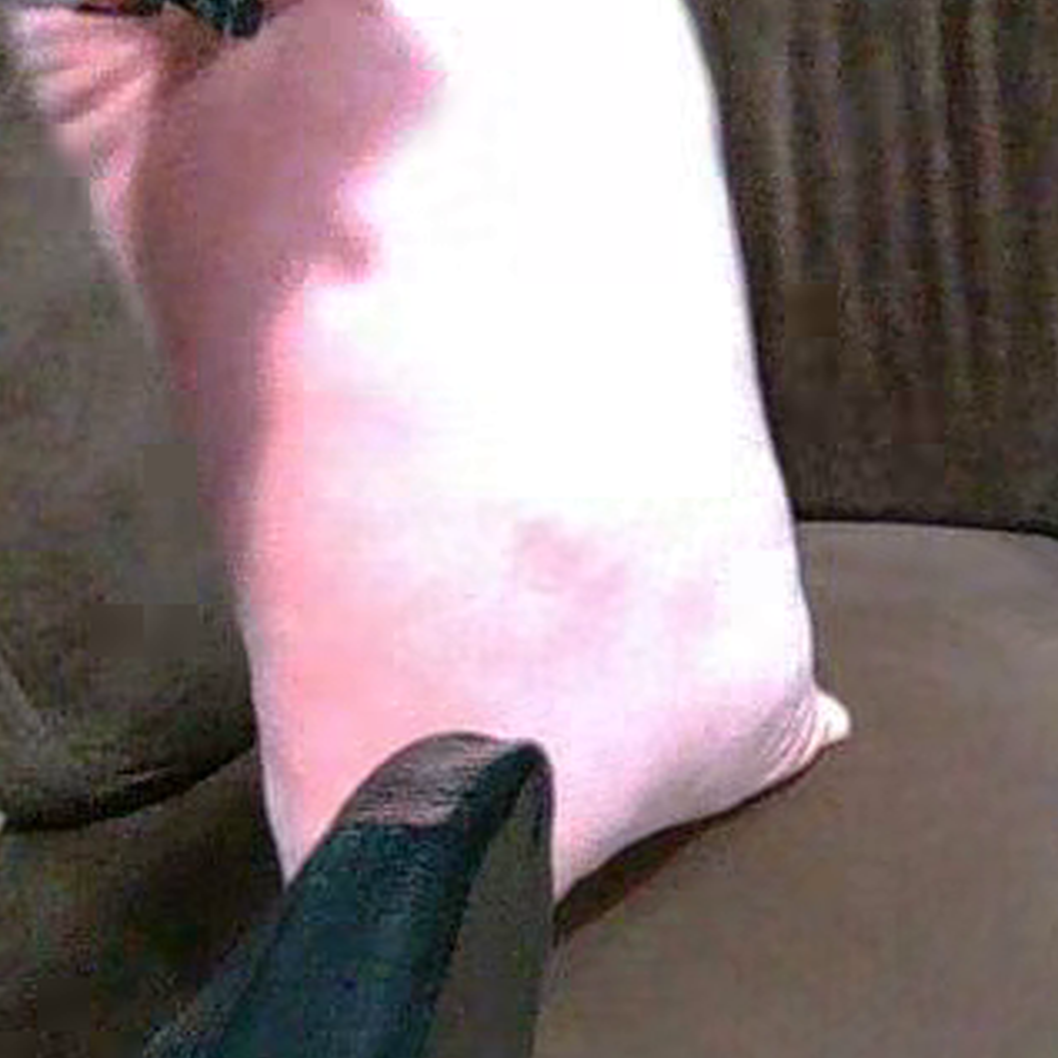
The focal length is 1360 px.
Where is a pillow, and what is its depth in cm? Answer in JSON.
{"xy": [422, 238], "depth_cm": 46.6}
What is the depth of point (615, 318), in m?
0.50
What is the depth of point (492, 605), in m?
0.48
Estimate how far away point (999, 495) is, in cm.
75.2
